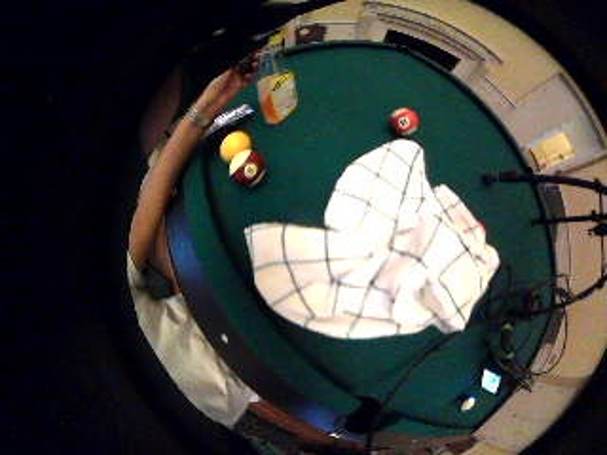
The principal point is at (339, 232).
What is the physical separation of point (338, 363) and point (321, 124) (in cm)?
44.8

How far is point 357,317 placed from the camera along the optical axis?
0.179 meters

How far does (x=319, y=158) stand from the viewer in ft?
0.766

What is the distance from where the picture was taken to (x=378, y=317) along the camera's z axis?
176mm

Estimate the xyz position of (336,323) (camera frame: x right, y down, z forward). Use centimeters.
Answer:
(-0.4, 12.6, 17.9)

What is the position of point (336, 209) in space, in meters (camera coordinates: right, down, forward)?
(-0.004, -0.033, 0.205)

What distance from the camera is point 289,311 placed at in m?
0.183

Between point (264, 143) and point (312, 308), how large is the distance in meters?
0.319

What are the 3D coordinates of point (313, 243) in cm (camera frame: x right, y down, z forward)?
(-3.5, 1.5, 19.4)

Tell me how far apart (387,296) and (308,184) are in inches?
8.10

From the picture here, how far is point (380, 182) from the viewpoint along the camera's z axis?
0.678ft

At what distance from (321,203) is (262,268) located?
0.131 m

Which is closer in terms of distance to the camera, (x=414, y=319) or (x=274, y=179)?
(x=414, y=319)

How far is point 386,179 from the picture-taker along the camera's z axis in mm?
207

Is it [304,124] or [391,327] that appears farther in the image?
[304,124]

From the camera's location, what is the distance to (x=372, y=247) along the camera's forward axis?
0.194 m

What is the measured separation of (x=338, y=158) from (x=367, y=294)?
8.76 inches

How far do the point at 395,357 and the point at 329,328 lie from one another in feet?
0.470

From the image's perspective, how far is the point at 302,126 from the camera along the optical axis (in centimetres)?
24.7

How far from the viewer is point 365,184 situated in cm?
20.7
